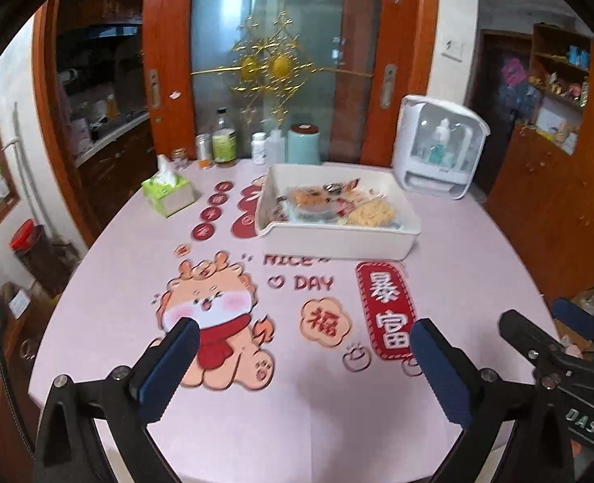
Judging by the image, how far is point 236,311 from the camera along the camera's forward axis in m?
0.39

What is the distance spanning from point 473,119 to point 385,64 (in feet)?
1.07

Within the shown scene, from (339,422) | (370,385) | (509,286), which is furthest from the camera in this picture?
(509,286)

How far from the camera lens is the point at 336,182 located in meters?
0.63

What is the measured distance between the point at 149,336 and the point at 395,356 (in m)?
0.40

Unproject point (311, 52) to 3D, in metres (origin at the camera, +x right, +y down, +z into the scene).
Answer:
(0.042, -0.597, 0.625)

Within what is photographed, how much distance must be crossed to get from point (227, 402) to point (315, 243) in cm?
30.6

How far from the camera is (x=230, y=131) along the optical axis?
72.4cm

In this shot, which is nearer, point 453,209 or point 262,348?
point 262,348

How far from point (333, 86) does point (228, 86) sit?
1.129 ft

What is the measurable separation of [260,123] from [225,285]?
23.92 inches

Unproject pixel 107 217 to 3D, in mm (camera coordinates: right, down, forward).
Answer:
(-1204, -162, 1250)

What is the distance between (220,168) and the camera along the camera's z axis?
30.94 inches

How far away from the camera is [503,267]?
1.597 ft

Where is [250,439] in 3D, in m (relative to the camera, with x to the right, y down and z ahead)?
(-0.060, 0.250, 0.241)

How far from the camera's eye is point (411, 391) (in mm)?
290

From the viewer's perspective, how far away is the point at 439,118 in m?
0.59

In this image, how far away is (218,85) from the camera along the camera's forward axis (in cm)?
69.3

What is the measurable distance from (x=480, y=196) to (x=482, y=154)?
1.972 ft

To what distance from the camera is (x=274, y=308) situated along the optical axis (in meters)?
0.40

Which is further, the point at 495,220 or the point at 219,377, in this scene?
the point at 495,220

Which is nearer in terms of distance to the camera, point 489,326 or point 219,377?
point 219,377

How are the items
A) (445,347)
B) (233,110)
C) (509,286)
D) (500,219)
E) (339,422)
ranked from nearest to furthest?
(445,347), (339,422), (509,286), (233,110), (500,219)
